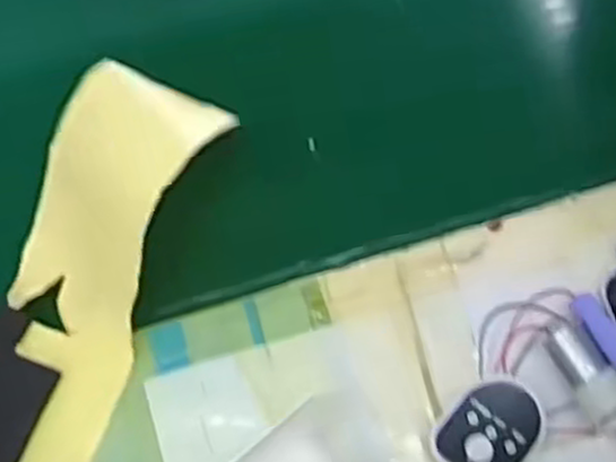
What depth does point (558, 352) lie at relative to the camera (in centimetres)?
43.0

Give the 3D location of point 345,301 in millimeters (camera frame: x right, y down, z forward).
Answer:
(21, 39, 465)

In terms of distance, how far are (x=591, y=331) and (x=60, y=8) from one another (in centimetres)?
49.1

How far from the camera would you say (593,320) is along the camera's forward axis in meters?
0.44

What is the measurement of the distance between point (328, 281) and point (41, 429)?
172 mm

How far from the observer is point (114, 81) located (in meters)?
0.50

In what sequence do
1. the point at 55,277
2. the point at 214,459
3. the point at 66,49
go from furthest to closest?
the point at 66,49 > the point at 55,277 > the point at 214,459

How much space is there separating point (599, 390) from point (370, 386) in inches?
4.65

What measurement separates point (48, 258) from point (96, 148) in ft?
0.23

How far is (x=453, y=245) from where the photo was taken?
0.48m

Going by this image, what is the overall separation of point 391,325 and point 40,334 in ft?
0.63

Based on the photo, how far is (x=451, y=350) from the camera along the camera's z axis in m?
0.45

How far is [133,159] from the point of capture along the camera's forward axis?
0.49 m

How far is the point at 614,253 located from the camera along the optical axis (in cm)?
45.6

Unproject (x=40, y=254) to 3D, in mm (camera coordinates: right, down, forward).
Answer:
(-154, 15, 499)

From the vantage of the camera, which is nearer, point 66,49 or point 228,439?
point 228,439

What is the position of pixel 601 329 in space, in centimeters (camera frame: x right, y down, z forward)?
(15.3, 5.1, 43.0)

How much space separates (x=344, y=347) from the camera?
1.494 ft

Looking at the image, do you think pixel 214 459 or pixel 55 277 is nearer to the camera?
pixel 214 459

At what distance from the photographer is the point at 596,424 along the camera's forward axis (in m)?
0.42

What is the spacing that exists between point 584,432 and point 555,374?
0.110ft

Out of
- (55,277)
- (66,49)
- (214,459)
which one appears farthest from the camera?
(66,49)
